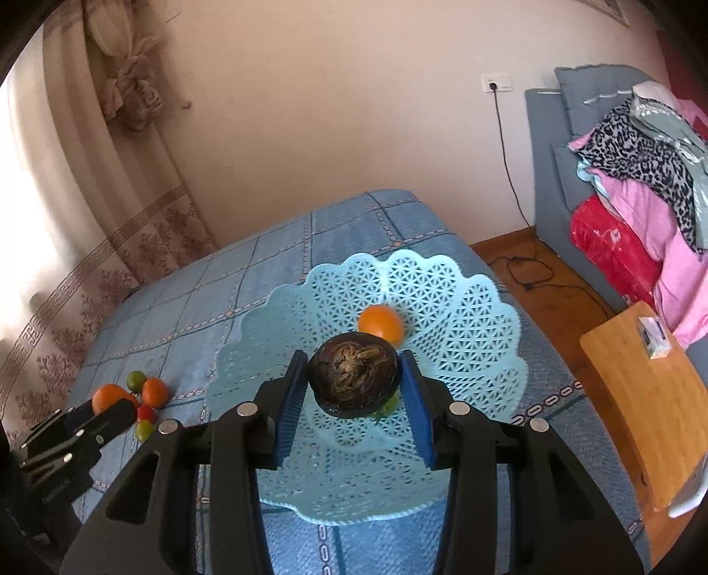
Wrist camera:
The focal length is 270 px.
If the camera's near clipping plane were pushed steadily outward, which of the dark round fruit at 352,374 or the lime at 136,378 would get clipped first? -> the dark round fruit
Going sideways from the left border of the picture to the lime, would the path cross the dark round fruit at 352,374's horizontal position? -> no
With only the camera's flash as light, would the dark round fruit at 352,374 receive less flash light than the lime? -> no
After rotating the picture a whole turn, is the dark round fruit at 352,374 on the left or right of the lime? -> right
